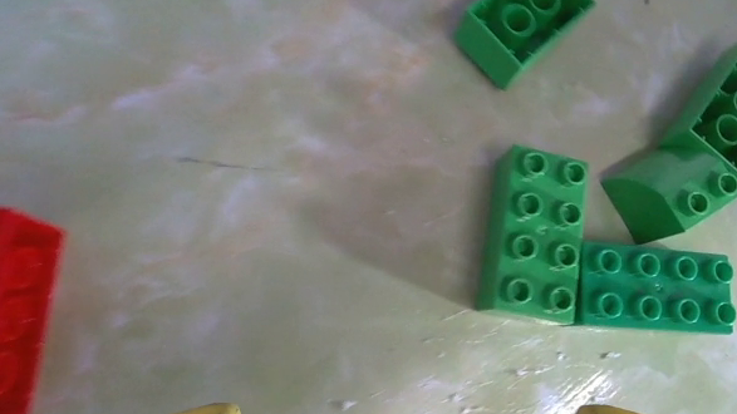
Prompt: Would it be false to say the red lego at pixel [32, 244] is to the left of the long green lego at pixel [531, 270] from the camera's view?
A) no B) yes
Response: A) no

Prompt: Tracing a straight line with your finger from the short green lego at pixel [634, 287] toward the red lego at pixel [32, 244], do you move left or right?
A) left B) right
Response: A) left

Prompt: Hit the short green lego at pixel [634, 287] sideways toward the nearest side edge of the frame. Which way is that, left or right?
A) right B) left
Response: A) right

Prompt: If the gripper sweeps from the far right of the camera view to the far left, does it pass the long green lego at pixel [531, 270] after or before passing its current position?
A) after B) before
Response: B) before

